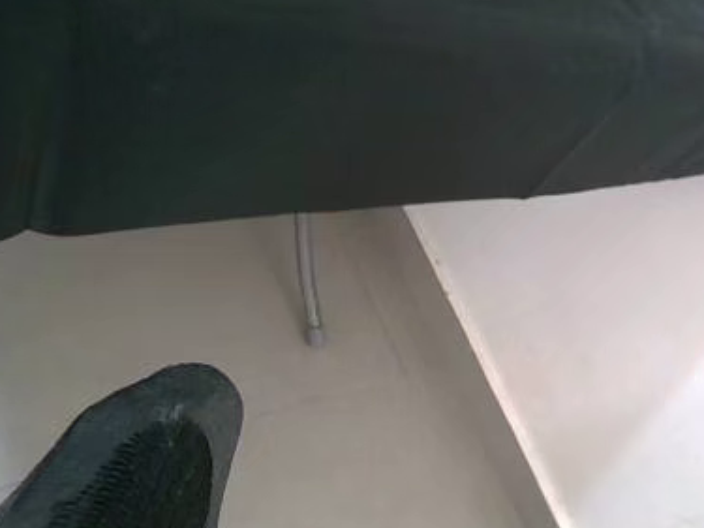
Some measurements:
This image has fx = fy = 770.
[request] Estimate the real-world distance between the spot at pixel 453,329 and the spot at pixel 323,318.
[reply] 188 mm.
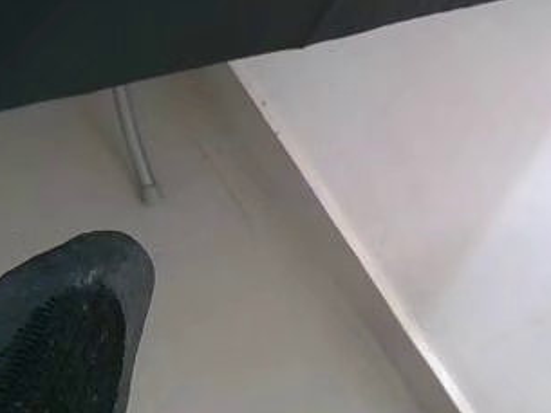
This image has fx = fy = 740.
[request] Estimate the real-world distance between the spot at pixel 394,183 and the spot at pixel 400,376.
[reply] 353 mm.
